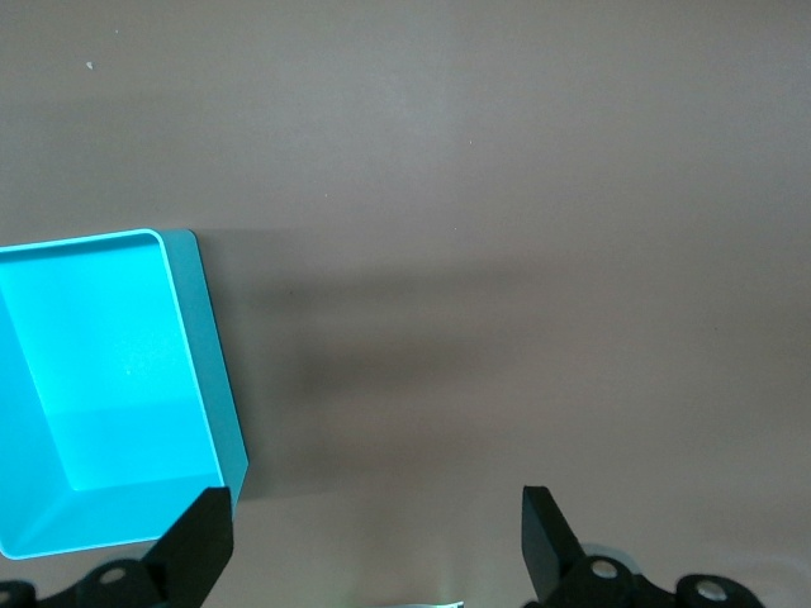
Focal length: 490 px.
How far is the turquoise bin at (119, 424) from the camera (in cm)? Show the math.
True span ≈ 33.5 cm
Edge pixels: (88, 237), (128, 542)
Span in the image = √((128 - 88)² + (542 - 237)²) = 308 px
Depth = focal length × true span / span in the image = 490 × 33.5 / 308 = 53.3 cm
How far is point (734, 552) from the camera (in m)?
0.683
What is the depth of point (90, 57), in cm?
48.3
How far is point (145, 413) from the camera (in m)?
0.585
